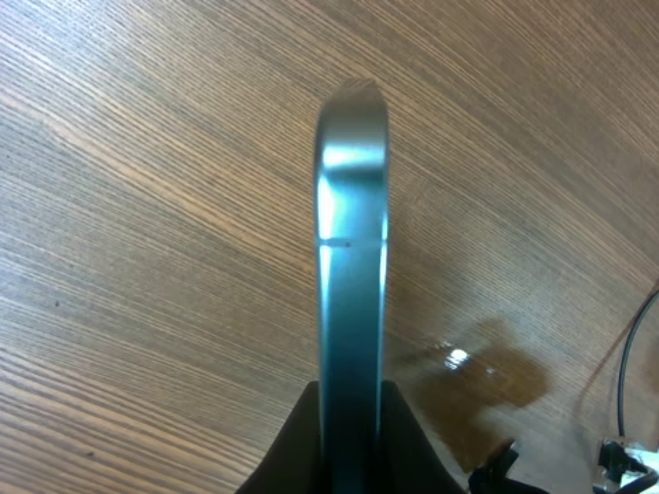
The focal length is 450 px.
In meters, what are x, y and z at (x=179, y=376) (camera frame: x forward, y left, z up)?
(0.294, 0.097, -0.084)

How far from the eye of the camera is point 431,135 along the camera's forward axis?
283 millimetres

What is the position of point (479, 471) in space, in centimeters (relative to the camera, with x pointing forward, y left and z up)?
(36.2, -12.6, -18.7)

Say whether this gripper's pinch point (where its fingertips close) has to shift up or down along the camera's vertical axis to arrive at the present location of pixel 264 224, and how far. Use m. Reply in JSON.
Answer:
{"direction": "up", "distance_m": 0.048}

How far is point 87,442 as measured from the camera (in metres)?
0.295

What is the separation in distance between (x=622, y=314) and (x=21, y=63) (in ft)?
1.450

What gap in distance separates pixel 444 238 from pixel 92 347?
23.5 centimetres

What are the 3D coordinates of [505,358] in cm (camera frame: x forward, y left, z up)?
(34.0, -13.8, -8.8)

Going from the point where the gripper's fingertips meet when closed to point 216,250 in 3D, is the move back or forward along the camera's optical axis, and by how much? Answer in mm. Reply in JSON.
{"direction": "forward", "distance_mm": 183}

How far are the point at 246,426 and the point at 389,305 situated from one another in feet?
0.428

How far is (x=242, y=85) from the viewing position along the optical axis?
25.6cm

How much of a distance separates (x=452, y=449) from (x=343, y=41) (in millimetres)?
312

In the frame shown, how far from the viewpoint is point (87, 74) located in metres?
0.241

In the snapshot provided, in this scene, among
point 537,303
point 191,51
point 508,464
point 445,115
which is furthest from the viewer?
point 508,464

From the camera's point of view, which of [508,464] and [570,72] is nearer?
[570,72]

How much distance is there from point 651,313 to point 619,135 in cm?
15.8

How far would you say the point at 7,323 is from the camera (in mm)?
267

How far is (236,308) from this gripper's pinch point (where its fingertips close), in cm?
20.4

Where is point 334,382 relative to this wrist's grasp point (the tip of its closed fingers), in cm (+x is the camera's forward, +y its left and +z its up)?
(-3.0, 0.4, 1.4)

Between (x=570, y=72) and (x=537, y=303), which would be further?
(x=537, y=303)

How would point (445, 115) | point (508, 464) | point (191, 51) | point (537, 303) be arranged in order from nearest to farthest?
point (191, 51) → point (445, 115) → point (537, 303) → point (508, 464)

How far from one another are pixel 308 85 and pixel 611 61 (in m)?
0.211

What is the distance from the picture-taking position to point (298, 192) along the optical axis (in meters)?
0.278

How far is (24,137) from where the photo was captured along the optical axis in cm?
24.4

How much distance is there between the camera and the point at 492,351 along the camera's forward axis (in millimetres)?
335

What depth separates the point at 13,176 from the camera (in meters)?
0.248
